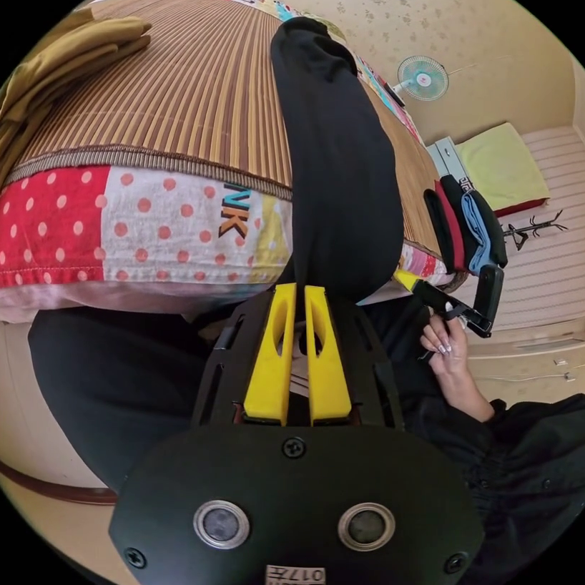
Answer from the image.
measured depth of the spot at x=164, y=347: 23.5 centimeters.
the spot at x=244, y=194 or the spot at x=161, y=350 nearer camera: The spot at x=244, y=194.
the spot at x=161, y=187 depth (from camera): 14.3 centimeters.
